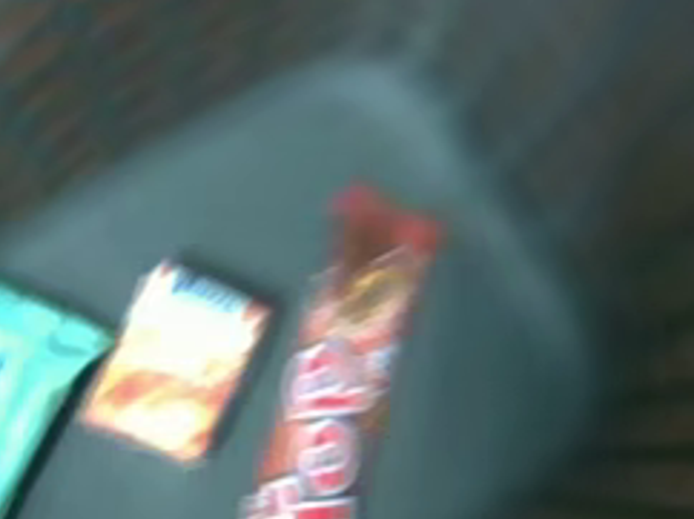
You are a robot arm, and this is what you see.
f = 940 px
Query: I want to know how far the red bar is from the camera. Report lengths in centimetres. Use a full sentence. (Use "NOT_FOUND" if it's out of view.)
Result: The z-distance from the camera to the red bar is 41.2 centimetres.
Query: Point to a small orange packet. (Use "NOT_FOUND" if it's out of view.)
Result: (176,359)
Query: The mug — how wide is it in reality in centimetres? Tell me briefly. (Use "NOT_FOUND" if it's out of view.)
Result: NOT_FOUND
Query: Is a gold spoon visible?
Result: Nope
